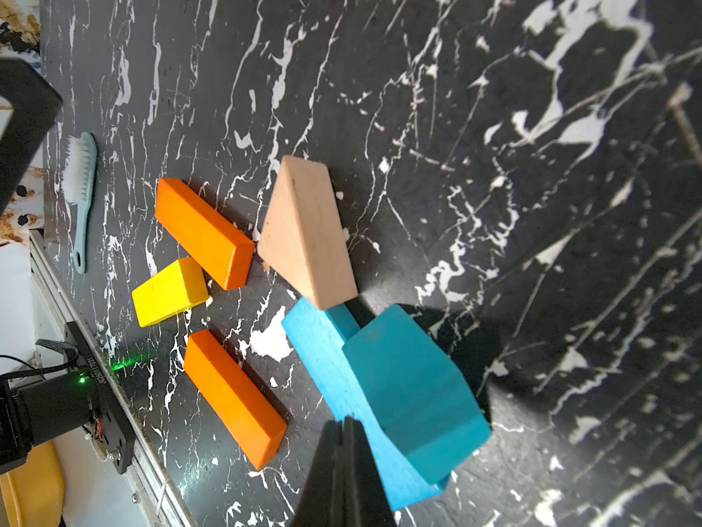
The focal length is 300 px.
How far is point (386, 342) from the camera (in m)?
0.109
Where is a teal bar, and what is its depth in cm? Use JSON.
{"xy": [315, 337], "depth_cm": 13.2}
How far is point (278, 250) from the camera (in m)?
0.119
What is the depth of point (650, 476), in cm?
8.6
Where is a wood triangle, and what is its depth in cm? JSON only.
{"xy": [306, 233], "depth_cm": 11.3}
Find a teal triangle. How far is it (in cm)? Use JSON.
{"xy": [411, 383], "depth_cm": 9.3}
